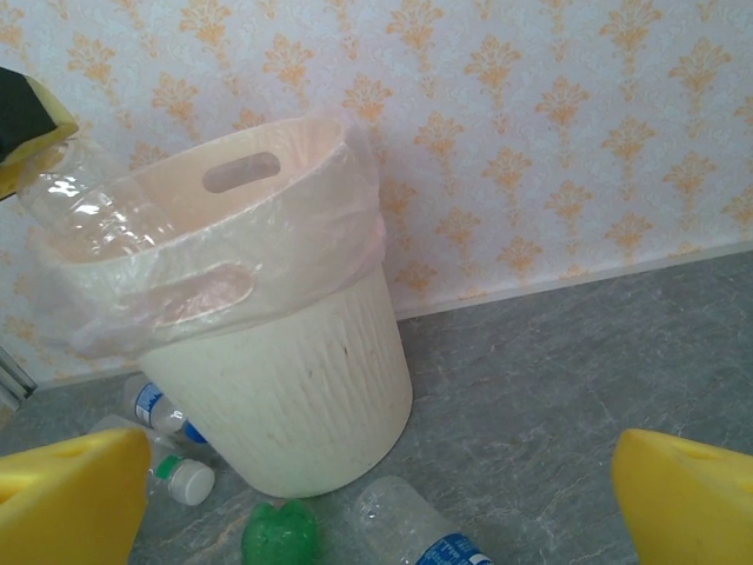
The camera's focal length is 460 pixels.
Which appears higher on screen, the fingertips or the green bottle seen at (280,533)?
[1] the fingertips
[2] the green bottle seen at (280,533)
[1]

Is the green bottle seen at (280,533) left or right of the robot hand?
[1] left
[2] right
[1]

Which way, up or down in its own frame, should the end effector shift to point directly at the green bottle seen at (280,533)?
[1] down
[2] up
[1]

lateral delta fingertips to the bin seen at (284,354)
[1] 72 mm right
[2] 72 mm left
[2]

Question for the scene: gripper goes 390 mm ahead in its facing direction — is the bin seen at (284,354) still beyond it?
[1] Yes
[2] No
[2]

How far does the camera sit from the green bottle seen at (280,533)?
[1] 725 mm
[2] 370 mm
[2]

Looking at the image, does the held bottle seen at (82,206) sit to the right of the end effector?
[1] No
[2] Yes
[1]

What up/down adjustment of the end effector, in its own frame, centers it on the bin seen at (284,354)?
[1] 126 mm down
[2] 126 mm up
[1]

